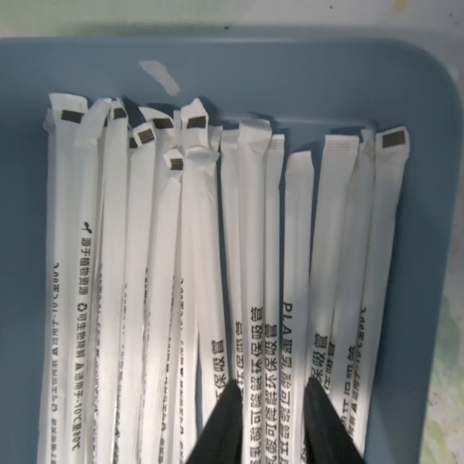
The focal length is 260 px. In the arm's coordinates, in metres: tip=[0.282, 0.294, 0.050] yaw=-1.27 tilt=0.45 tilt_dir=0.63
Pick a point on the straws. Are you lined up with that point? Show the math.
Straws: at (152, 261)
Where the gripper would land: (273, 353)
Error right in the image ≈ -0.058 m
Error up in the image ≈ 0.038 m
Image right, in the arm's axes = (cos(yaw), sin(yaw)) = (cos(-1.27), sin(-1.27)) = (0.296, -0.955)
Image up, in the arm's axes = (-sin(yaw), cos(yaw)) = (0.955, 0.296)
Move = error right · image right + error up · image up = -0.058 · (0.296, -0.955) + 0.038 · (0.955, 0.296) = (0.019, 0.067) m
Goal = tip + move = (0.282, 0.294) + (0.019, 0.067) = (0.301, 0.361) m
Length of the move = √(0.019² + 0.067²) = 0.070 m
Lined up (within 0.02 m)? 0.070 ≥ 0.02, so no
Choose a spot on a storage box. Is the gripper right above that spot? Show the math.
Storage box: at (4, 240)
Where the gripper would land: (273, 353)
Error right in the image ≈ -0.124 m
Error up in the image ≈ 0.048 m
Image right, in the arm's axes = (cos(yaw), sin(yaw)) = (cos(-1.27), sin(-1.27)) = (0.296, -0.955)
Image up, in the arm's axes = (-sin(yaw), cos(yaw)) = (0.955, 0.296)
Move = error right · image right + error up · image up = -0.124 · (0.296, -0.955) + 0.048 · (0.955, 0.296) = (0.009, 0.133) m
Goal = tip + move = (0.282, 0.294) + (0.009, 0.133) = (0.291, 0.427) m
Length of the move = √(0.009² + 0.133²) = 0.133 m
Lined up (within 0.02 m)? 0.133 ≥ 0.02, so no
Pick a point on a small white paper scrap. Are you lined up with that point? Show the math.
Small white paper scrap: at (159, 76)
Where the gripper would land: (273, 353)
Error right in the image ≈ -0.045 m
Error up in the image ≈ 0.111 m
Image right, in the arm's axes = (cos(yaw), sin(yaw)) = (cos(-1.27), sin(-1.27)) = (0.296, -0.955)
Image up, in the arm's axes = (-sin(yaw), cos(yaw)) = (0.955, 0.296)
Move = error right · image right + error up · image up = -0.045 · (0.296, -0.955) + 0.111 · (0.955, 0.296) = (0.093, 0.076) m
Goal = tip + move = (0.282, 0.294) + (0.093, 0.076) = (0.375, 0.370) m
Length of the move = √(0.093² + 0.076²) = 0.120 m
Lined up (within 0.02 m)? 0.120 ≥ 0.02, so no
